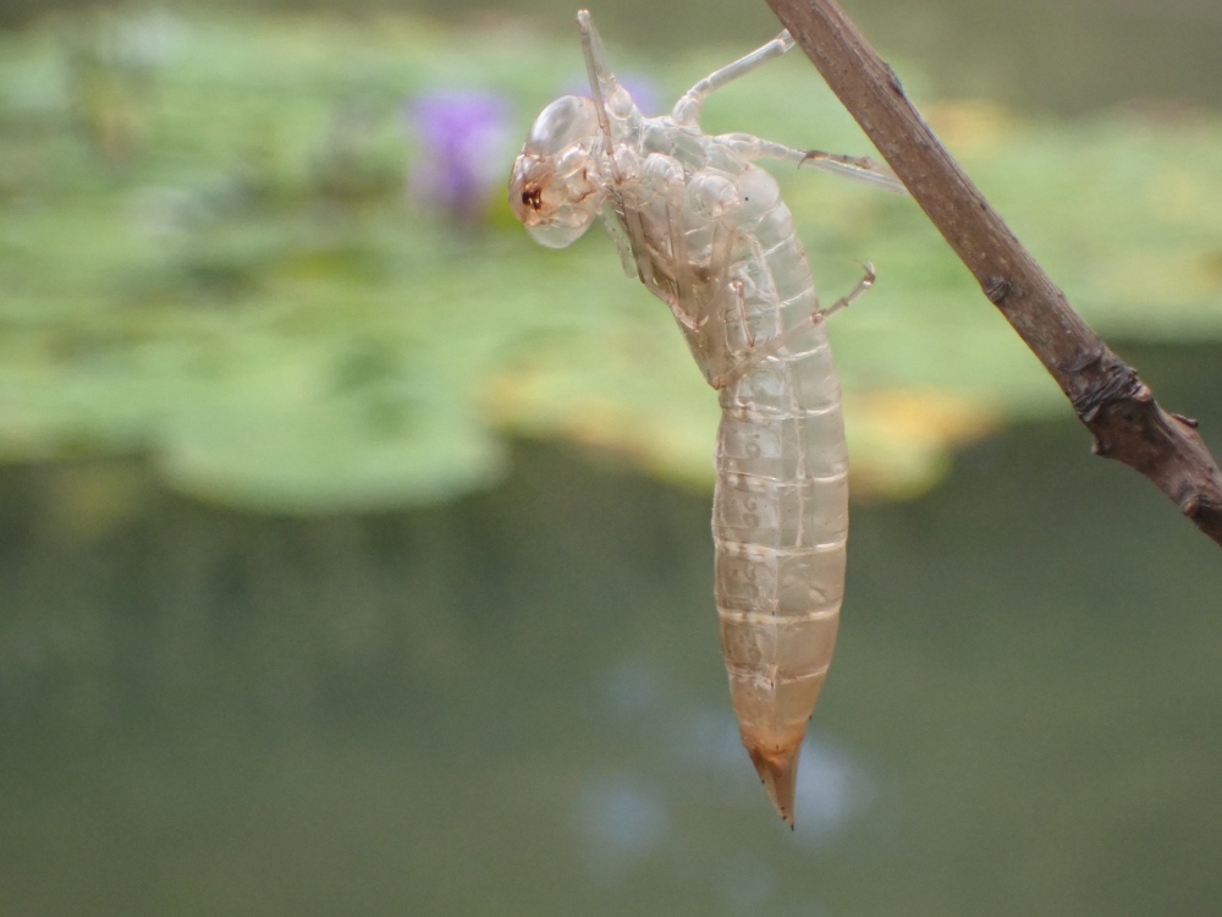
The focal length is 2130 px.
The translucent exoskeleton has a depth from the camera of 11.7 cm.
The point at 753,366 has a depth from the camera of 11.7 cm.
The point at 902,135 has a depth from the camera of 9.7 cm.
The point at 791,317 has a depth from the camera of 11.7 cm.
